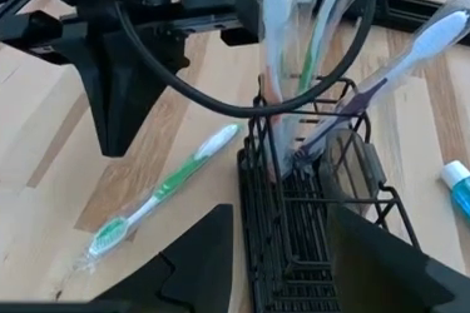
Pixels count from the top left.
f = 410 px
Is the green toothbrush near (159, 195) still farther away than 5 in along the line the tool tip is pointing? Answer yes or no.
yes
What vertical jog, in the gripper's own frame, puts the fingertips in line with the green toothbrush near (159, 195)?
down 3.7 in
